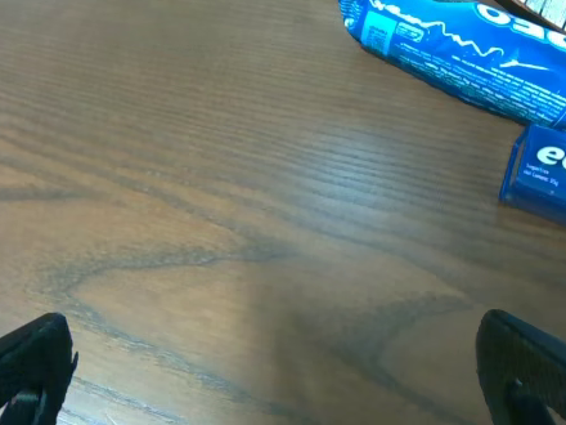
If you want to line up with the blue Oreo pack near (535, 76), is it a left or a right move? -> Right.
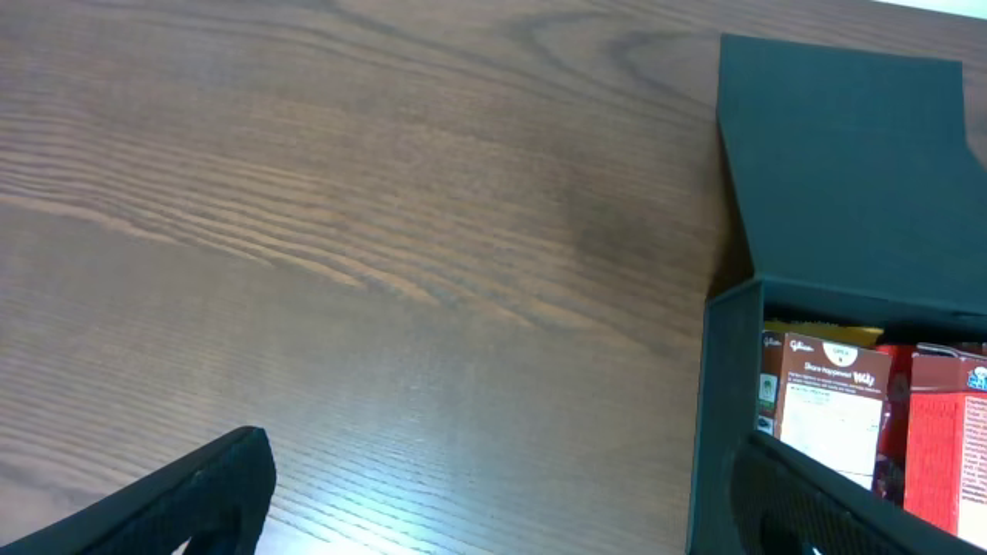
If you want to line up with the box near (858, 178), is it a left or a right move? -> Right.
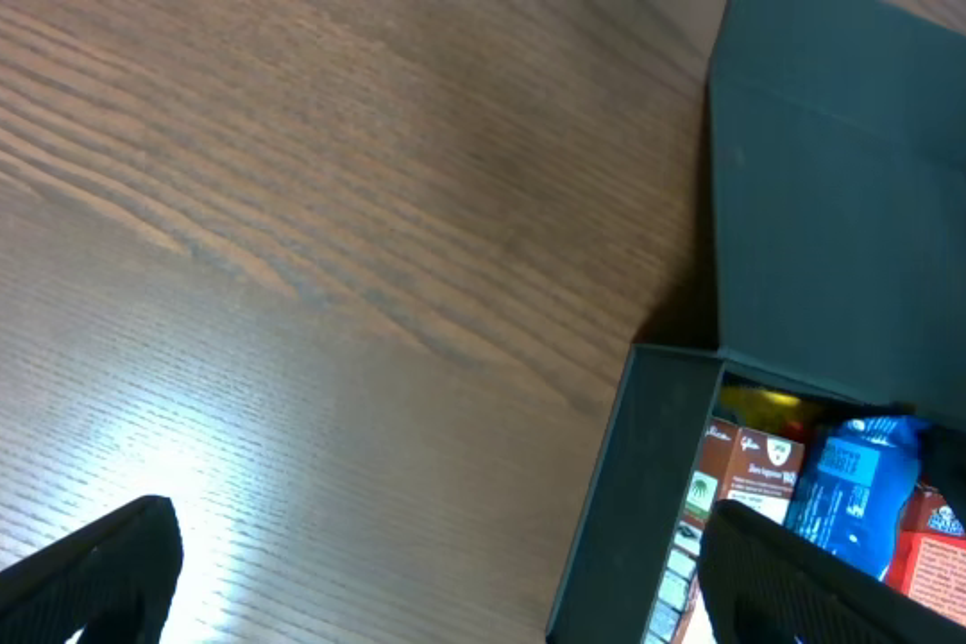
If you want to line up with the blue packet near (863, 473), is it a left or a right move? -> Right.
